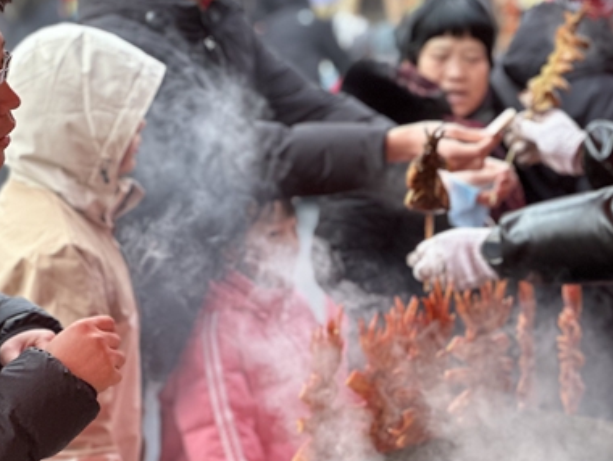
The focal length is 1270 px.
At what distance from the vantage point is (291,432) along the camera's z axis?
124 inches

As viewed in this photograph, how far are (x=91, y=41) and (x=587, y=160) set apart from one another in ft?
4.39

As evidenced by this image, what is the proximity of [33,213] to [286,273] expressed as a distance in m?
0.84

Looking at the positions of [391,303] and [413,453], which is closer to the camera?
[413,453]

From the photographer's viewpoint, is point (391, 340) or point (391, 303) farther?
point (391, 303)

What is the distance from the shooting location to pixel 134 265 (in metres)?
3.14

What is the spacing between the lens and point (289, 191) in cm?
330

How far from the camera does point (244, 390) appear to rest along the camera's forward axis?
314cm

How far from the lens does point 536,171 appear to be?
3.91m

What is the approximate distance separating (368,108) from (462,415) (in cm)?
125

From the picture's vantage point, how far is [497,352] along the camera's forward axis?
2910 millimetres

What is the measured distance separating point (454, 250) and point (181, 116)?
790 mm

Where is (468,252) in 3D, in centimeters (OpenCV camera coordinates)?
(36, 5, 280)

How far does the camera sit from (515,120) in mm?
3411

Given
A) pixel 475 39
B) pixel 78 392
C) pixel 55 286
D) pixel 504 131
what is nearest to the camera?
pixel 78 392

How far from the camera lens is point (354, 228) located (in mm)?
3678

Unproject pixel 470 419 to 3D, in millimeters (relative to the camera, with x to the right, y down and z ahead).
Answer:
(359, 414, 2798)

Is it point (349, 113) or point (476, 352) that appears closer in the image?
point (476, 352)

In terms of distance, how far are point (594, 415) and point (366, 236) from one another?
0.84m

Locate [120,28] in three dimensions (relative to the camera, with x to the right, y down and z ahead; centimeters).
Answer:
(-46, -50, 312)

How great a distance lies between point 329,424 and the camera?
263cm

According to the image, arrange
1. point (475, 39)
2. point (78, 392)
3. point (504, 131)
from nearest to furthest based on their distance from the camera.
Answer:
point (78, 392) < point (504, 131) < point (475, 39)

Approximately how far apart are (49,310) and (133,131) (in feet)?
1.41
